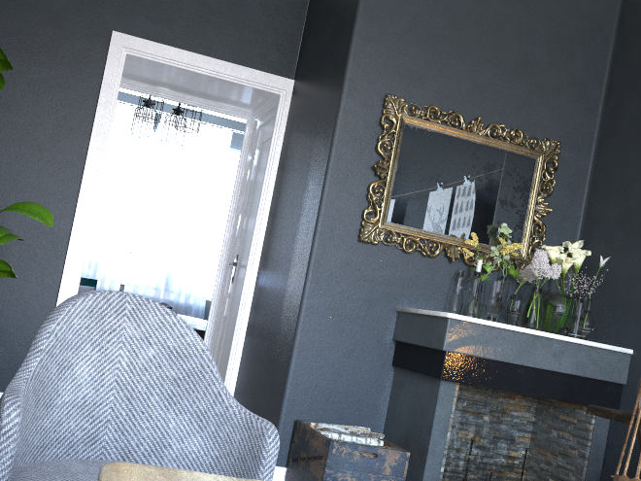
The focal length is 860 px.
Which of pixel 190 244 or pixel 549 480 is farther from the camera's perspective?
pixel 190 244

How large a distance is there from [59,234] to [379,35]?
7.13ft

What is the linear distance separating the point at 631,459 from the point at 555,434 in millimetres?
489

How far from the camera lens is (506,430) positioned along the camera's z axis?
4557 millimetres

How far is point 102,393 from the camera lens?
6.78 ft

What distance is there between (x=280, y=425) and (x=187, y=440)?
2.17 metres

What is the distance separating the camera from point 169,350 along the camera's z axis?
214 cm

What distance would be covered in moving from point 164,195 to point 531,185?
5829 millimetres

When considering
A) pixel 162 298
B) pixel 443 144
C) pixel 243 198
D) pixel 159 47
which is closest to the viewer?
pixel 443 144

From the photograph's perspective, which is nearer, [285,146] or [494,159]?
[494,159]

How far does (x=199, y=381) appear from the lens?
213cm

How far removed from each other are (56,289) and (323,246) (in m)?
1.73

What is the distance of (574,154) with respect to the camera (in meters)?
4.78

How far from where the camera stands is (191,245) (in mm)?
9805

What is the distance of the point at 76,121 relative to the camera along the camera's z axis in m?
5.10

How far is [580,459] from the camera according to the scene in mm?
4156

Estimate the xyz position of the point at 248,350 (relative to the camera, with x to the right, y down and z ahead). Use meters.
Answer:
(-0.44, 0.66, 5.16)

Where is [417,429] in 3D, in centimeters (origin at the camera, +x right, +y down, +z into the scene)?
(46, 89, 403)

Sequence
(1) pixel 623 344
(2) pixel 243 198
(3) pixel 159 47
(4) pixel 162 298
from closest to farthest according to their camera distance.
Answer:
(1) pixel 623 344 < (3) pixel 159 47 < (2) pixel 243 198 < (4) pixel 162 298

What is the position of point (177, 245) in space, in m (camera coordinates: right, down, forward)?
(-1.62, 0.06, 9.75)

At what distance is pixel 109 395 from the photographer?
6.81 feet

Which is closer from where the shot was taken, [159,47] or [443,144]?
[443,144]

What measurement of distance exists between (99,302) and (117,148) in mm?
7798
